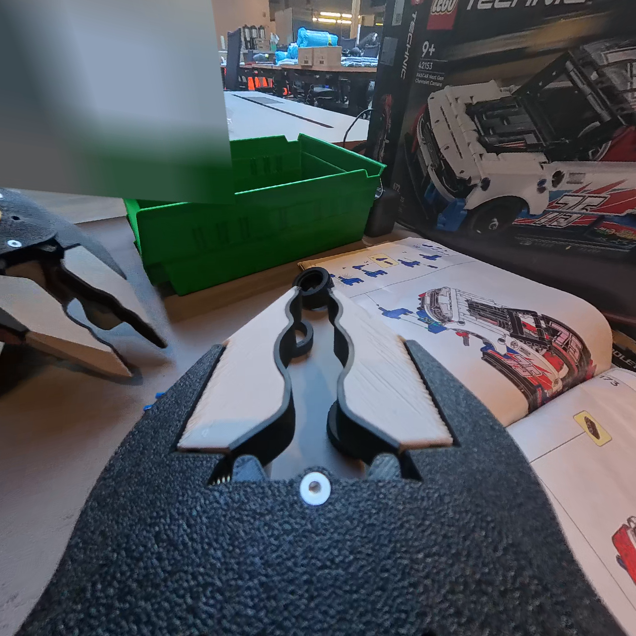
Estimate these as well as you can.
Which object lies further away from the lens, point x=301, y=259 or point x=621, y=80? Of point x=301, y=259 and point x=621, y=80, the one farther from the camera is point x=301, y=259.
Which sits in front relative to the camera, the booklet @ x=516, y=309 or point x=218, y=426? Comparing the booklet @ x=516, y=309 with point x=218, y=426, the nearer to the camera is point x=218, y=426.
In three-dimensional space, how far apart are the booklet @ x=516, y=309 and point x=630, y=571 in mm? The straight-line distance between the booklet @ x=516, y=309 and point x=630, y=571 is 171 mm.
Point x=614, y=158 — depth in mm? From the viewpoint of this photo, point x=614, y=158 is 213 mm away.
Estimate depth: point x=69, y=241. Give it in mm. The depth of point x=69, y=241 is 209 mm.
